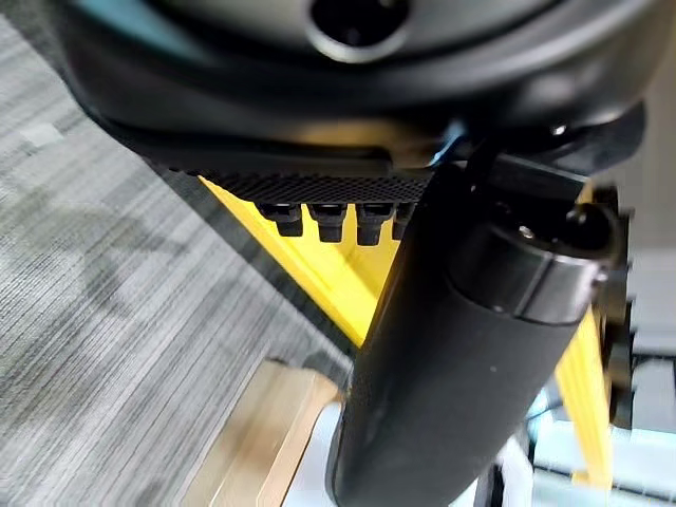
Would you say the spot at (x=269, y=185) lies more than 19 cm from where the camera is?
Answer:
nope
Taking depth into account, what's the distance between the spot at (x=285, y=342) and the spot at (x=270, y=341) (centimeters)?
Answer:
4.6 cm
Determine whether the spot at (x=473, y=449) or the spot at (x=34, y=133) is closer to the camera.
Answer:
the spot at (x=473, y=449)
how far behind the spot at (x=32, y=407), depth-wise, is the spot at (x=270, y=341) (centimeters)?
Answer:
31.0 cm
